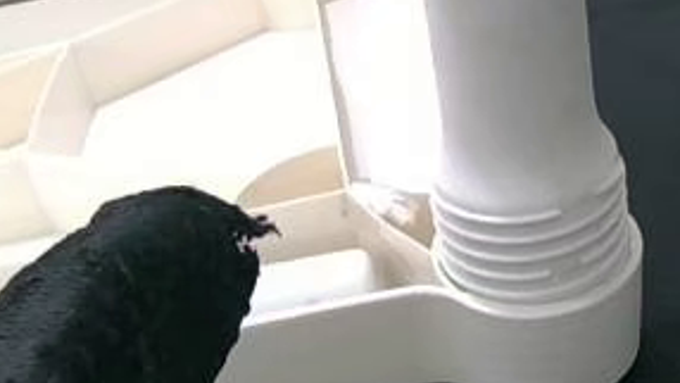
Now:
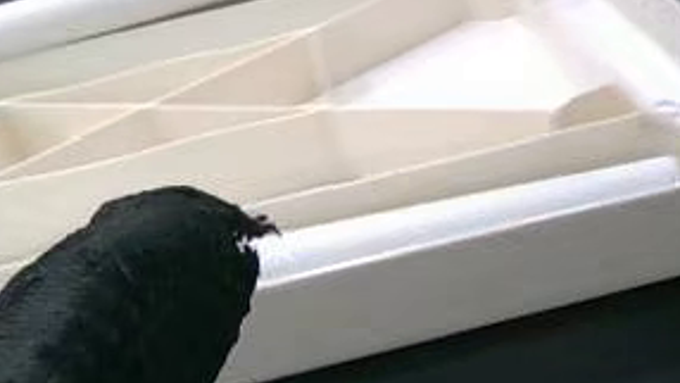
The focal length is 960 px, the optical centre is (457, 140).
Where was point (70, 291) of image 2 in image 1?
on the gripper
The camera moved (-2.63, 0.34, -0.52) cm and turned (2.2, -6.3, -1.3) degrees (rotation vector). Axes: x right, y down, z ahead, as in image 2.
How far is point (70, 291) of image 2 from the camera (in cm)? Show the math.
Same point in image 1: it moves with the camera, so can't triangulate
Estimated depth ≈ 7.2 cm
